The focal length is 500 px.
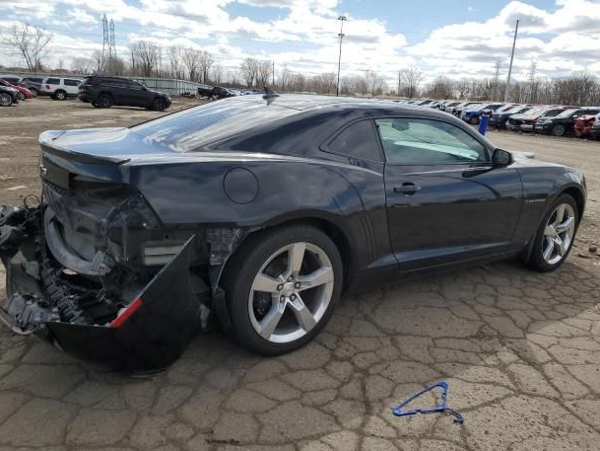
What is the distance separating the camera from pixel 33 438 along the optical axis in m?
2.18

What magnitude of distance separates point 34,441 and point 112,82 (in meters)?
27.9

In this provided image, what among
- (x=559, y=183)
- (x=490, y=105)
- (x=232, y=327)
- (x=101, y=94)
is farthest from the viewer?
(x=490, y=105)

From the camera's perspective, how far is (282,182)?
269 cm

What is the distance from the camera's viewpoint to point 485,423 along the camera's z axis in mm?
2450

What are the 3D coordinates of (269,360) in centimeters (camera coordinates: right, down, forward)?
(-18, 78, 288)

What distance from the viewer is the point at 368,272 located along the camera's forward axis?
3204 millimetres

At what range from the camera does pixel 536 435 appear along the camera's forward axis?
7.84ft

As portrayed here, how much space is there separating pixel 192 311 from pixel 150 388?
520mm

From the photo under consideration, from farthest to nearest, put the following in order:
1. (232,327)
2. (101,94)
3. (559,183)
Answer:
(101,94) > (559,183) > (232,327)

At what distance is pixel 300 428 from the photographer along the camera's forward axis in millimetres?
2339

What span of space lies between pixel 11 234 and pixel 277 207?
1.74 meters

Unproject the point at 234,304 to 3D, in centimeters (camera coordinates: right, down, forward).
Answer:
(-34, 41, 262)

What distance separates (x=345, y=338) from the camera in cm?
320

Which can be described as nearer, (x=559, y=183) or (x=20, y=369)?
(x=20, y=369)

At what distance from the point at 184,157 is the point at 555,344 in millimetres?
2626

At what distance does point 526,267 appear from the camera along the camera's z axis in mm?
4591

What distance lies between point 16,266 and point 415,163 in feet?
8.61

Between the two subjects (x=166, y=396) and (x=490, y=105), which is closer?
(x=166, y=396)

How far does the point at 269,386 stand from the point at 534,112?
94.6 ft

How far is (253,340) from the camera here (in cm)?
276

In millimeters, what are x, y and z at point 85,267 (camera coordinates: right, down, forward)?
(-1150, 227, 2672)

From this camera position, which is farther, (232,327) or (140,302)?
(232,327)
